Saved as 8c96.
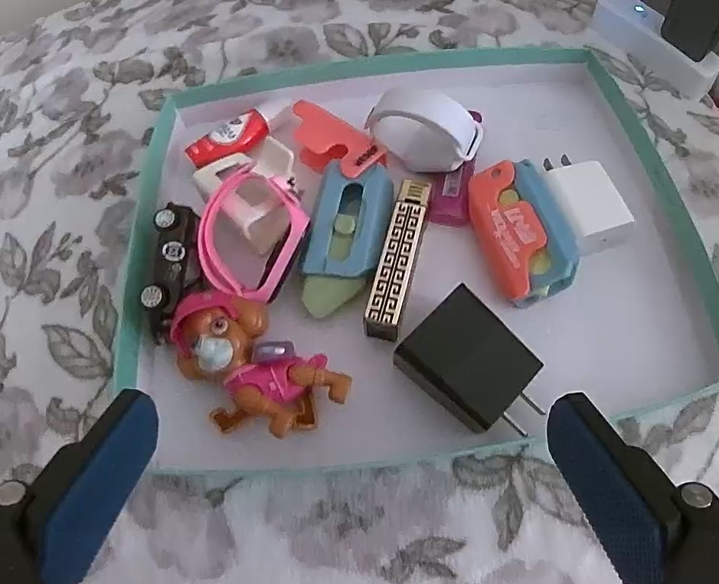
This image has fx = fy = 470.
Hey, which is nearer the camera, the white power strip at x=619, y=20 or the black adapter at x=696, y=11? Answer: the black adapter
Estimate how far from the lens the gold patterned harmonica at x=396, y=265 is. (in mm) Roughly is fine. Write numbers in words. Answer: two hundred twelve millimetres
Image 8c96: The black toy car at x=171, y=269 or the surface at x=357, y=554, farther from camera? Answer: the black toy car at x=171, y=269
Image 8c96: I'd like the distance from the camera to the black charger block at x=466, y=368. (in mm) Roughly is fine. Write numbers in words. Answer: one hundred eighty-three millimetres
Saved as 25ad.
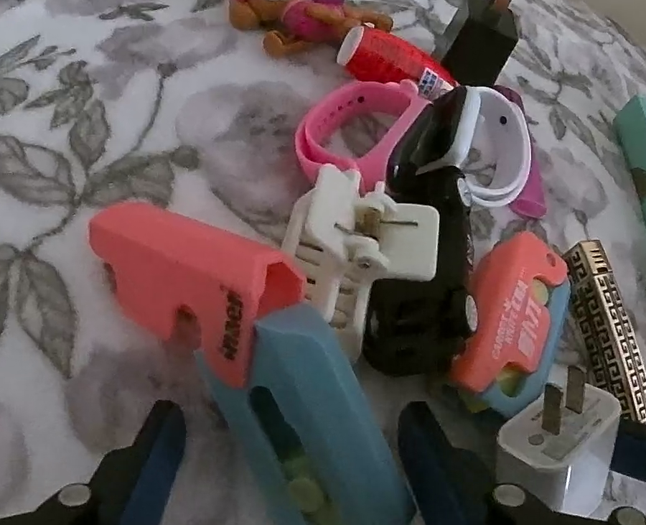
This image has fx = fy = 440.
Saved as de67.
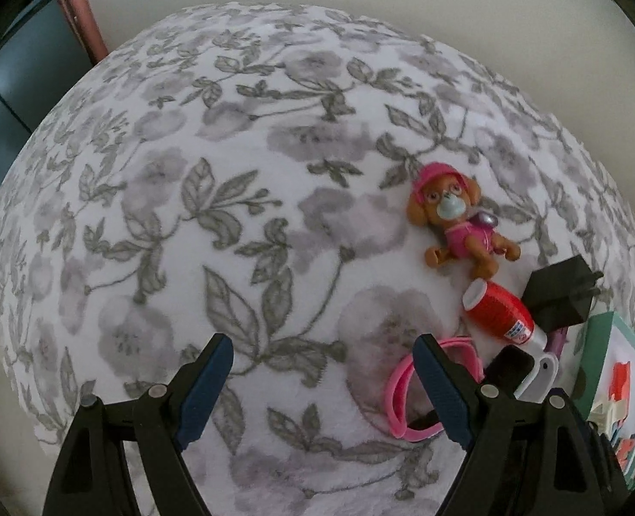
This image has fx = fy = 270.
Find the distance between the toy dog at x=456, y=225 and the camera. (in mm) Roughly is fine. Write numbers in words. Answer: one hundred thirty-six millimetres
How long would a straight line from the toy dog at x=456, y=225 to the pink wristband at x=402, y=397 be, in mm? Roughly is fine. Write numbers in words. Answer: one hundred millimetres
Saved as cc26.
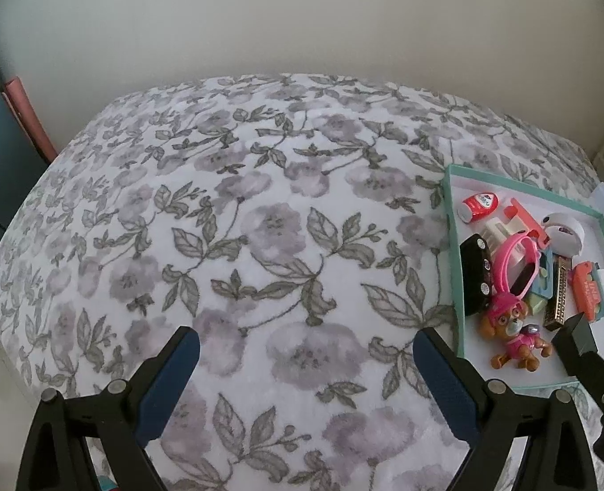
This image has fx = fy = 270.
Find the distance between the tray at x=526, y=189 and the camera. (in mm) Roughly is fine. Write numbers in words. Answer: two hundred forty-six millimetres
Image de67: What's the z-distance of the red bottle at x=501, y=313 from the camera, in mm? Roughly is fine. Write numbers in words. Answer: one hundred twenty-one millimetres
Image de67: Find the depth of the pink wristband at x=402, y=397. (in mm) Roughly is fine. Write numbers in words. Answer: one hundred nineteen millimetres
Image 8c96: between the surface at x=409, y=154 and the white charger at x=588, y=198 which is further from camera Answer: the surface at x=409, y=154
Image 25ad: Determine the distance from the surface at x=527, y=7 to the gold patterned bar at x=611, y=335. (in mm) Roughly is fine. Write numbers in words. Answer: three hundred four millimetres
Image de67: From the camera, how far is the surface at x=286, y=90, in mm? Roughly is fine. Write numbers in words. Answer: two hundred two millimetres
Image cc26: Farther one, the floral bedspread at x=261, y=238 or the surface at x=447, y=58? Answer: the surface at x=447, y=58
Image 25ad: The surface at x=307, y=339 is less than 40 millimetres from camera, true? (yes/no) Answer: no
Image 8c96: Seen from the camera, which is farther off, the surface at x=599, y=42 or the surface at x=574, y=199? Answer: the surface at x=599, y=42
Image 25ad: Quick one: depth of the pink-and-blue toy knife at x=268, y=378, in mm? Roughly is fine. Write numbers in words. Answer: ninety-five millimetres
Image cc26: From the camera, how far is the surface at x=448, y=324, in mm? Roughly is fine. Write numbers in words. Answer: two hundred two millimetres
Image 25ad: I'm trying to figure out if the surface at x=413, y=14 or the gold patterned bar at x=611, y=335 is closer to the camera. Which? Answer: the gold patterned bar at x=611, y=335
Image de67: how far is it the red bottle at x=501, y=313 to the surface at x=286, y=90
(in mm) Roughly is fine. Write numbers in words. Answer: two hundred thirty-nine millimetres
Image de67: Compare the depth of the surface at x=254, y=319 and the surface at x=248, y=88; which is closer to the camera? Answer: the surface at x=254, y=319
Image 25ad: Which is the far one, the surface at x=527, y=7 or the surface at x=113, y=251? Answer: the surface at x=527, y=7
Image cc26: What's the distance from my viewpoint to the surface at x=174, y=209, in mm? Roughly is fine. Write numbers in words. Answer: three hundred two millimetres
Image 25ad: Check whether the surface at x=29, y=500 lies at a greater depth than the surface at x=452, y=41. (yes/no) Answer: no
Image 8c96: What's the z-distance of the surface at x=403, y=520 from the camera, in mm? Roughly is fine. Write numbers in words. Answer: one hundred eighty-six millimetres
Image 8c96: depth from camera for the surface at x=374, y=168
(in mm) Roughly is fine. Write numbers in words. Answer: two hundred forty millimetres
